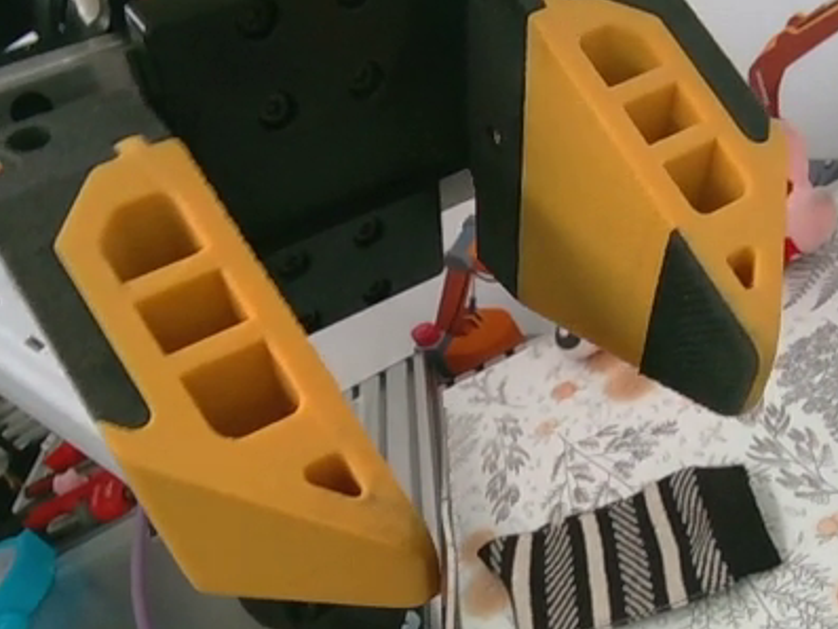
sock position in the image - (636, 551)
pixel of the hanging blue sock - not in the image
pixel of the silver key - not in the image
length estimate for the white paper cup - no white paper cup in this image
